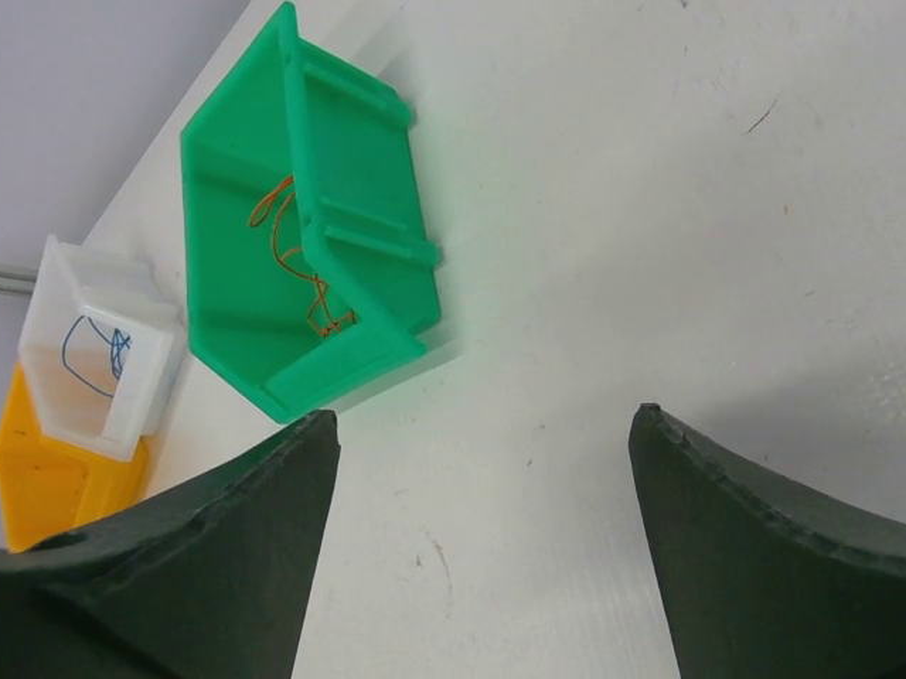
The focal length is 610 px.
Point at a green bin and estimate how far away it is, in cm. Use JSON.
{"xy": [302, 119], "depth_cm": 27.7}
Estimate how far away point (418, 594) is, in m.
0.308
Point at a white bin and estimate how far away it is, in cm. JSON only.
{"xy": [98, 297], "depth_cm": 47.6}
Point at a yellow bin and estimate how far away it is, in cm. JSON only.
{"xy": [65, 487], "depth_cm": 59.8}
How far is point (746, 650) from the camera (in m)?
0.084
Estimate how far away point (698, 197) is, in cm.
23.2
